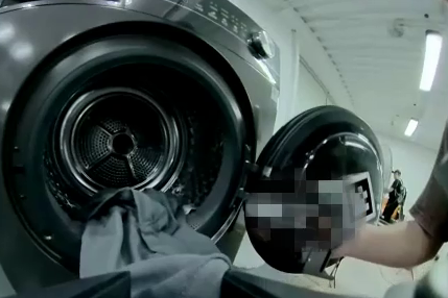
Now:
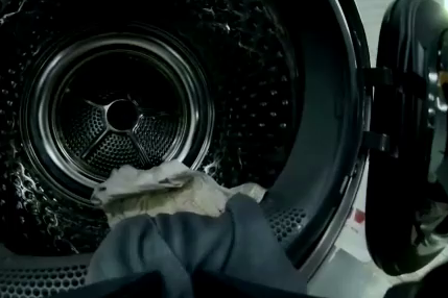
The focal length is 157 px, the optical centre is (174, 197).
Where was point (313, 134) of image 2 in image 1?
[218, 187]
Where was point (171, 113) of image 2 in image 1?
[156, 147]
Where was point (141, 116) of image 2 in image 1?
[135, 147]
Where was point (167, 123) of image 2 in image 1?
[152, 154]
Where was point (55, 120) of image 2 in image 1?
[74, 138]
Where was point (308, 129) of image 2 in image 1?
[217, 184]
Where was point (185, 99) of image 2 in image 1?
[167, 139]
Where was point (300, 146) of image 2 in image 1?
[212, 191]
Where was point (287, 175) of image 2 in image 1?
[204, 203]
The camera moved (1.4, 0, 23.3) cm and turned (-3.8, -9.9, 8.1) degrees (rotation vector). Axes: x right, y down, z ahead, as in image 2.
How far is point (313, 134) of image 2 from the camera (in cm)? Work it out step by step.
Same point in image 1: (218, 187)
Lens distortion: too large to triangulate
Depth by eye ~ 13.9 cm
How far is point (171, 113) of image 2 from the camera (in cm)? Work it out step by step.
Same point in image 1: (156, 147)
Lens distortion: too large to triangulate
Depth by eye ~ 47.6 cm
